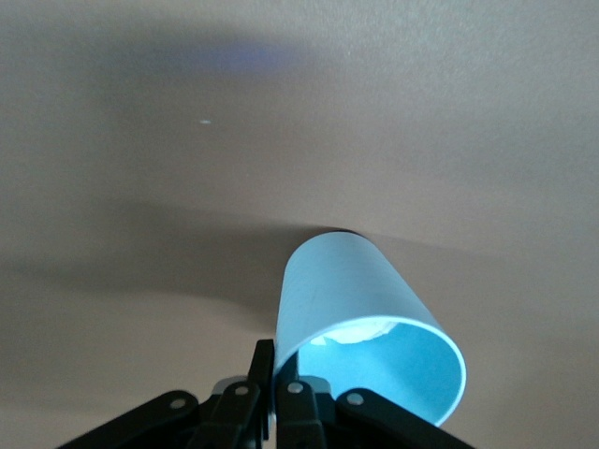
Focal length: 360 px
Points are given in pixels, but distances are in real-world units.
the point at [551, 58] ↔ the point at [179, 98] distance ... 6in
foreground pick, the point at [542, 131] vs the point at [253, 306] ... the point at [542, 131]
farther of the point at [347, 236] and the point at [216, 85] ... the point at [347, 236]
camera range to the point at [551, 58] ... 6in
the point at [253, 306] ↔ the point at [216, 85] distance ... 5in
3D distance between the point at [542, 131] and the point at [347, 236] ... 4in
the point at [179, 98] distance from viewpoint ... 6in
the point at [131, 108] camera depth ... 6in
